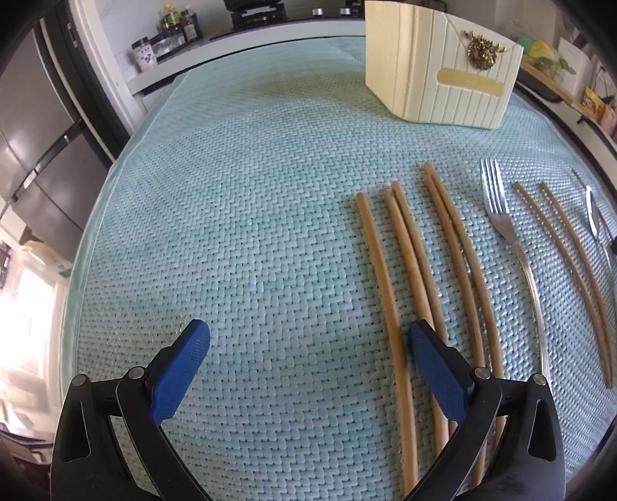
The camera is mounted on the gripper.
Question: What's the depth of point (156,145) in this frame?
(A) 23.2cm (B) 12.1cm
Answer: A

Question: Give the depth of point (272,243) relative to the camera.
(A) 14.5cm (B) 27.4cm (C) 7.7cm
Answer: A

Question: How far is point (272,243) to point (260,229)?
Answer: 1.5cm.

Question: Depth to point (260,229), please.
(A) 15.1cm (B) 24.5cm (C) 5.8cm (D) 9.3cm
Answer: A

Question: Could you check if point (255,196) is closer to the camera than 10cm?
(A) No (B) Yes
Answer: A

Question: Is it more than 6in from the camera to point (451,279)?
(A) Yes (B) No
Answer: B

